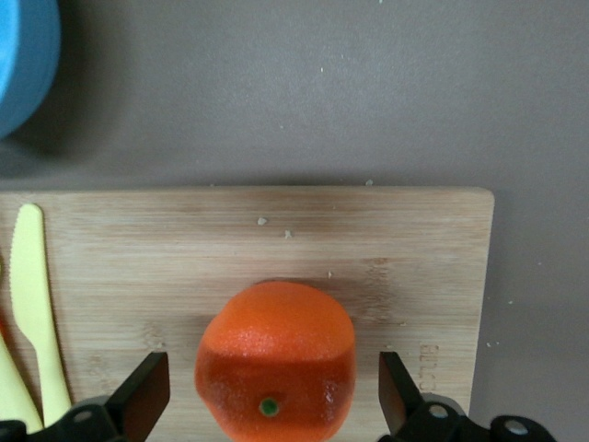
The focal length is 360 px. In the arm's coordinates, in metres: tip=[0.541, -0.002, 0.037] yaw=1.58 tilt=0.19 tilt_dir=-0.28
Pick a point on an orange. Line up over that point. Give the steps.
Orange: at (276, 361)
Where the gripper would land: (275, 359)
Gap right in the image ~ 0.003 m
Gap up in the image ~ 0.014 m
Image right, in the arm's axes = (cos(yaw), sin(yaw)) = (cos(1.58), sin(1.58)) = (-0.009, 1.000)
Image up, in the arm's axes = (-sin(yaw), cos(yaw)) = (-1.000, -0.009)
Move = gap right * image right + gap up * image up = 0.003 * (-0.009, 1.000) + 0.014 * (-1.000, -0.009) = (-0.014, 0.003) m
New position = tip + move = (0.541, -0.002) + (-0.014, 0.003) = (0.527, 0.001) m
Distance to move = sqrt((-0.014)**2 + 0.003**2) = 0.014 m
Already lined up (within 0.02 m)? 0.014 < 0.02, so yes
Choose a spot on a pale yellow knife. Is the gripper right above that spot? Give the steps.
Pale yellow knife: at (38, 304)
Where the gripper would land: (275, 359)
Gap right in the image ~ -0.132 m
Gap up in the image ~ 0.014 m
Image right, in the arm's axes = (cos(yaw), sin(yaw)) = (cos(1.58), sin(1.58)) = (-0.009, 1.000)
Image up, in the arm's axes = (-sin(yaw), cos(yaw)) = (-1.000, -0.009)
Move = gap right * image right + gap up * image up = -0.132 * (-0.009, 1.000) + 0.014 * (-1.000, -0.009) = (-0.013, -0.132) m
New position = tip + move = (0.541, -0.002) + (-0.013, -0.132) = (0.528, -0.134) m
Distance to move = sqrt((-0.013)**2 + (-0.132)**2) = 0.133 m
Lined up (within 0.02 m)? 0.133 >= 0.02, so no
